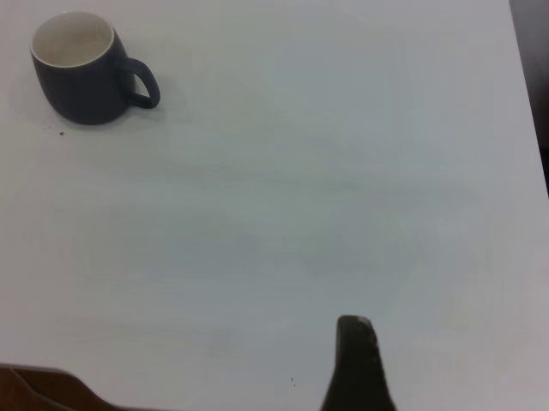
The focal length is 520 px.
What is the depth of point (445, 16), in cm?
67.1
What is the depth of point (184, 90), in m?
0.604
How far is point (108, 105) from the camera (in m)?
0.556
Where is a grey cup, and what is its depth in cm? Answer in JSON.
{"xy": [77, 81], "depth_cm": 51.5}
